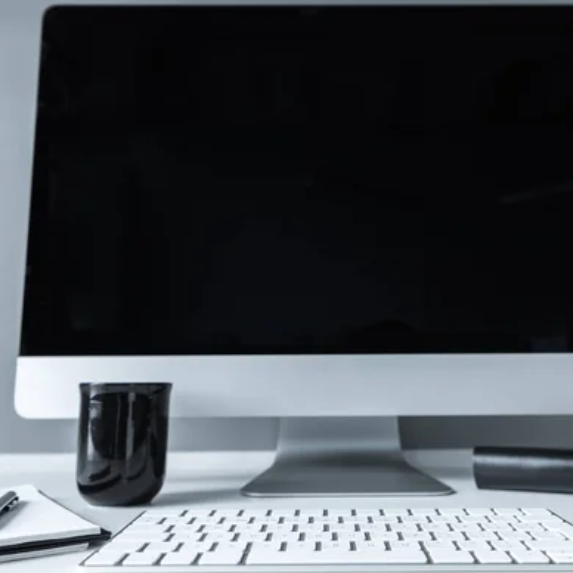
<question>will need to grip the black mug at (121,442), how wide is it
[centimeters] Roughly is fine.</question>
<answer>Approximately 6 cm</answer>
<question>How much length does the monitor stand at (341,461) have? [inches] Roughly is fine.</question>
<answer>Approximately 7 in</answer>
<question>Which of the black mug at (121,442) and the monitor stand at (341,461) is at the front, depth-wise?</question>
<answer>The black mug</answer>
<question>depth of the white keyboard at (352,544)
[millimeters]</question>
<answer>Approximately 436 mm</answer>
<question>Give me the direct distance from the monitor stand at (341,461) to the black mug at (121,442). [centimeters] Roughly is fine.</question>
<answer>Approximately 21 cm</answer>
